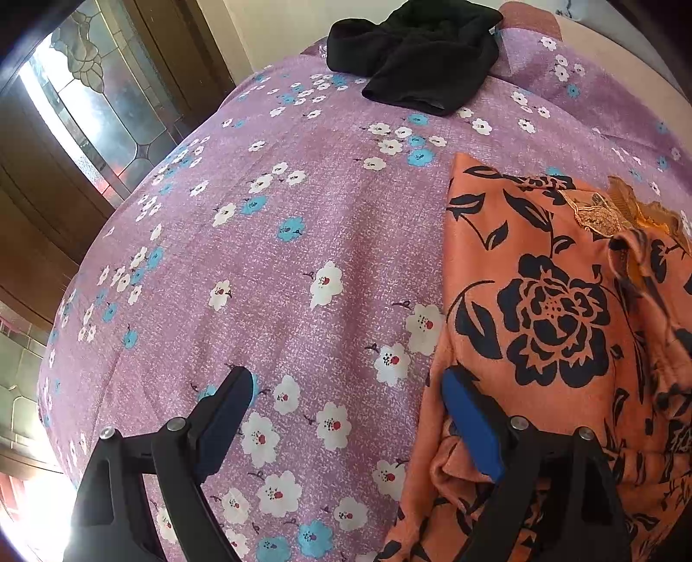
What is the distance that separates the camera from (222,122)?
0.338 meters

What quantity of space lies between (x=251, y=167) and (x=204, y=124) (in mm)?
282

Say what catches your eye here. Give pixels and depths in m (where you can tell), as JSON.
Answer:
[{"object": "crumpled black garment", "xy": [415, 56]}, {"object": "purple floral bedsheet", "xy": [303, 242], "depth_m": 0.171}]

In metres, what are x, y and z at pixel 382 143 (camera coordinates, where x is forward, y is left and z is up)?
(0.212, -0.034, 0.140)

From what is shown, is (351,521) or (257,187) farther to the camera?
(257,187)

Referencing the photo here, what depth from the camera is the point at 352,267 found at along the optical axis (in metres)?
0.149

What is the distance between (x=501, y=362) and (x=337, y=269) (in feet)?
0.321

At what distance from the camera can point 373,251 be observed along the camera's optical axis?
0.507 ft

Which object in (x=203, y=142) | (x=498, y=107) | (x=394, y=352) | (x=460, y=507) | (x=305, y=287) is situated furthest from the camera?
(x=203, y=142)

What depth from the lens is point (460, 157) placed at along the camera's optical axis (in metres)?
0.144

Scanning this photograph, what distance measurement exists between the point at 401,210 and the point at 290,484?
174mm

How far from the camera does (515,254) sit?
0.117 m

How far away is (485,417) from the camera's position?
72mm

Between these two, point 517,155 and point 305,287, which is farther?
point 517,155

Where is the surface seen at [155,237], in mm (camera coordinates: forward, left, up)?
(221, 199, 63)

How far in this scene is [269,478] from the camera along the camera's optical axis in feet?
0.340

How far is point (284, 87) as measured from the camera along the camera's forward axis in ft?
1.112

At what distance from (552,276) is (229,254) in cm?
20.9
